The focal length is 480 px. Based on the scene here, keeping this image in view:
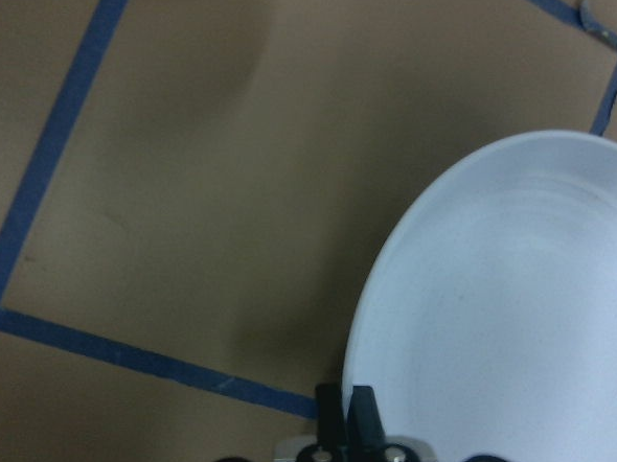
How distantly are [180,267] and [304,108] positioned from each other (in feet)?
0.303

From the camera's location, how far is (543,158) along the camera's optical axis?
20.1 cm

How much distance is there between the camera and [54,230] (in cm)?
20.2

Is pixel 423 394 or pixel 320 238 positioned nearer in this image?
pixel 423 394

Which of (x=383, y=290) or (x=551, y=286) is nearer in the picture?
(x=383, y=290)

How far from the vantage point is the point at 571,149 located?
19.9 centimetres

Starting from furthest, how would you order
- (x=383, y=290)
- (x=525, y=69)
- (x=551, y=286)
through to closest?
(x=525, y=69)
(x=551, y=286)
(x=383, y=290)

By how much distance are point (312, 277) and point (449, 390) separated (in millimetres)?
79

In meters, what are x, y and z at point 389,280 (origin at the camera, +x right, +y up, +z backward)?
(0.033, -0.020, -0.196)

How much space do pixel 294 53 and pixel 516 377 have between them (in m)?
0.178

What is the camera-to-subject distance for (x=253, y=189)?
0.729 feet

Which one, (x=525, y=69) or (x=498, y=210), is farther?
(x=525, y=69)

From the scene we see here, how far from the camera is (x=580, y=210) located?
0.709ft

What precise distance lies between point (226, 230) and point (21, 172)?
0.283ft

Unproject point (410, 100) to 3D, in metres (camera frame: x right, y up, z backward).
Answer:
(0.050, 0.064, -0.239)

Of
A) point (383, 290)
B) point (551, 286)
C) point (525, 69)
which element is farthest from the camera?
point (525, 69)

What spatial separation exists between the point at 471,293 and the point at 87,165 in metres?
0.174

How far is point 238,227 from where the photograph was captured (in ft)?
0.727

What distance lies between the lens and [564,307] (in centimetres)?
22.3

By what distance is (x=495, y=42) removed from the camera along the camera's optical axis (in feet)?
0.815

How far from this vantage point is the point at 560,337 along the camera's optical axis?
222mm

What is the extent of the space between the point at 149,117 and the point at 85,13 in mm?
48

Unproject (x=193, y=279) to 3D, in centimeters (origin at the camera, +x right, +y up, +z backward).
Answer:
(-5.2, -2.2, -21.8)
